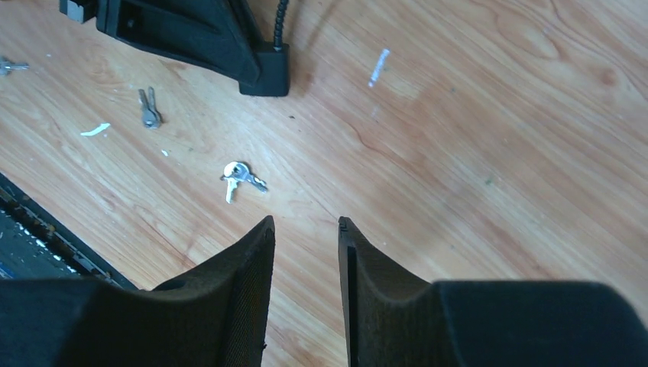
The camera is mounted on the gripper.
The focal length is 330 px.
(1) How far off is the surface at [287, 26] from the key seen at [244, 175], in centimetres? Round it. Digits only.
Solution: 12
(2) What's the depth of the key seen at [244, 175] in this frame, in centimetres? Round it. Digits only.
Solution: 26
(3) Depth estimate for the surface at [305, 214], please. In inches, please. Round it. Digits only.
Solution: 10
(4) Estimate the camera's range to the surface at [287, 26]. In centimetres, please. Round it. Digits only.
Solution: 23
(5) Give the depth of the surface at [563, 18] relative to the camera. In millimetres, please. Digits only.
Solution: 193
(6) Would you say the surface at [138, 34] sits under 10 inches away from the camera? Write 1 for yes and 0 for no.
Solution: 1
